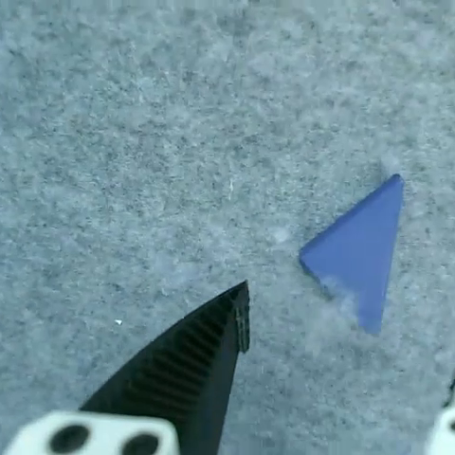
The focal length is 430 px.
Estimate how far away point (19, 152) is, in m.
0.15
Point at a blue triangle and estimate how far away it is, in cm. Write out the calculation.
Location: (359, 250)
Endpoints: (311, 240), (393, 255)
Apparent span = sqrt((393 - 311)**2 + (255 - 240)**2) = 83 px
Actual span ~ 3.2 cm
Distance = focal length * actual span / apparent span = 430 * 3.2 / 83 = 16.6 cm
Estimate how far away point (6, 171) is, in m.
0.16
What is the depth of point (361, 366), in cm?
18.8
